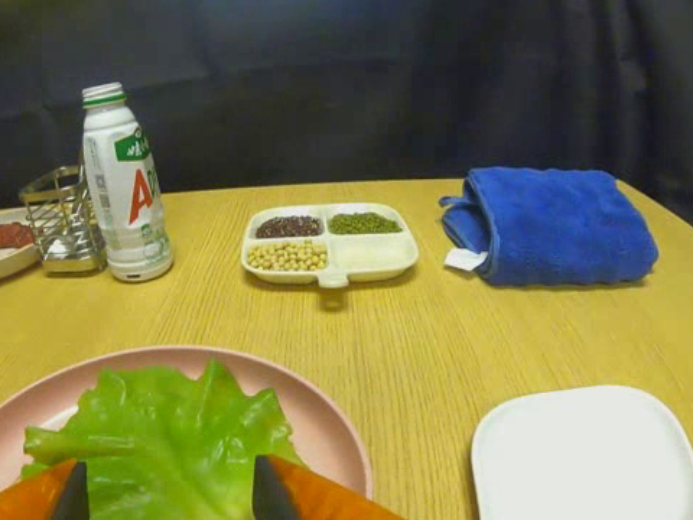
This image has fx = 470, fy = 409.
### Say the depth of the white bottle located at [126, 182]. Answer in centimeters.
37.4

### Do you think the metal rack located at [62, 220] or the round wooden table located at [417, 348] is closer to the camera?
round wooden table

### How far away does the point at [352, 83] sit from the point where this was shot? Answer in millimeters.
711

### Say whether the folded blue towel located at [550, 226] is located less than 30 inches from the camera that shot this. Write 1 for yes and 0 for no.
1

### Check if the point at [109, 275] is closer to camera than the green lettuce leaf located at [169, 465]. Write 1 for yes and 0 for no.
0

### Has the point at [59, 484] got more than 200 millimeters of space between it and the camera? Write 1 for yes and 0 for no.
0

